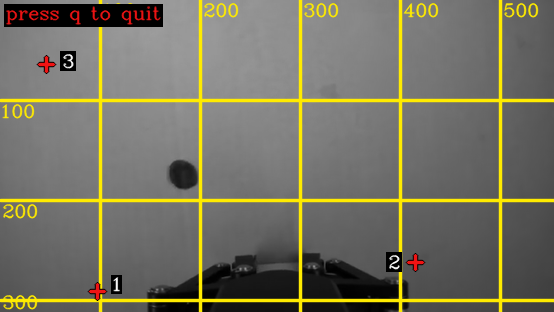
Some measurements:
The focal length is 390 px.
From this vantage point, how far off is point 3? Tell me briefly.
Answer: Looks like 9.8 inches.
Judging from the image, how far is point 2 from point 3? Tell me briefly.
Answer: About 10.4 inches.
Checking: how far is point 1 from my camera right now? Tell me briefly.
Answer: About 10.0 inches.
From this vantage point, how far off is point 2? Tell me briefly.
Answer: Depth: 9.8 inches.
